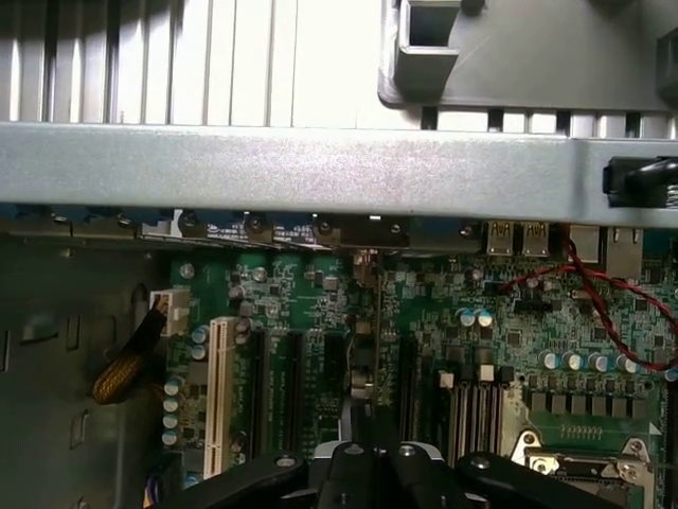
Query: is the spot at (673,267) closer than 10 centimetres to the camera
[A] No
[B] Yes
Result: A
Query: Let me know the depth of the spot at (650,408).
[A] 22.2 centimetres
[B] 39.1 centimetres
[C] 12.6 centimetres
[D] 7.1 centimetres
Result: A
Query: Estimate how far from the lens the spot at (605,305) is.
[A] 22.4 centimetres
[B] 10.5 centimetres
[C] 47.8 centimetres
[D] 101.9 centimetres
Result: A
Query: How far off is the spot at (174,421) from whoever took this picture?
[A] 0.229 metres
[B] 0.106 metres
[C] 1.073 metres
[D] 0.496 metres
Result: A
